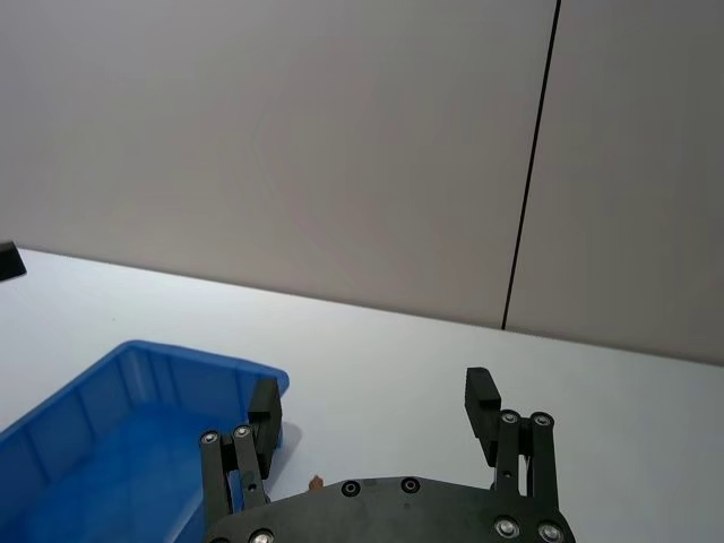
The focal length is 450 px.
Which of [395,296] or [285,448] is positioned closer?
[285,448]

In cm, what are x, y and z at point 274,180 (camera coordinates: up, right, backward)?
(12.3, -11.6, -59.8)

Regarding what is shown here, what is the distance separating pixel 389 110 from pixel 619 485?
43.7 centimetres

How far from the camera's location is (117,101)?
0.615 m

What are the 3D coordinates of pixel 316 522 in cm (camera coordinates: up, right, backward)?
(-5.4, -1.0, -9.5)

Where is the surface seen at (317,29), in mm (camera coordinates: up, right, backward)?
(277, -50, -507)

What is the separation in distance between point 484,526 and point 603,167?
0.468 meters

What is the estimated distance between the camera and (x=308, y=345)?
54.7cm

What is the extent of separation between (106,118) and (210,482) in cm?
66.1

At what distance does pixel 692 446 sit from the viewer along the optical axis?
1.335 ft

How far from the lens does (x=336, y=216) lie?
23.34 inches

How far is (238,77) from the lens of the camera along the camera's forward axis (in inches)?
22.00

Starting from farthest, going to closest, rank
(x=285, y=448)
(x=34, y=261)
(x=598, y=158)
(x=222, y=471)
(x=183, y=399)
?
(x=34, y=261)
(x=598, y=158)
(x=183, y=399)
(x=285, y=448)
(x=222, y=471)

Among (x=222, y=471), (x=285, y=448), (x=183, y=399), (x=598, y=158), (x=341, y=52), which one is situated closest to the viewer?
(x=222, y=471)

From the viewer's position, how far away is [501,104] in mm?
476

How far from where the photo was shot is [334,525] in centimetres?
9.4

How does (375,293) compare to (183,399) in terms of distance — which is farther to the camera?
(375,293)

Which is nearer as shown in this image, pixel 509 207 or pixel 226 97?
pixel 509 207

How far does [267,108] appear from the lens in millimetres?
563

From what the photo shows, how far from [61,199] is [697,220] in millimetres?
878

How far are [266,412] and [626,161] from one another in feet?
1.514

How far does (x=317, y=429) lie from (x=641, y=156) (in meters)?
0.424

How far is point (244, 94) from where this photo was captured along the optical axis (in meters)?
0.565
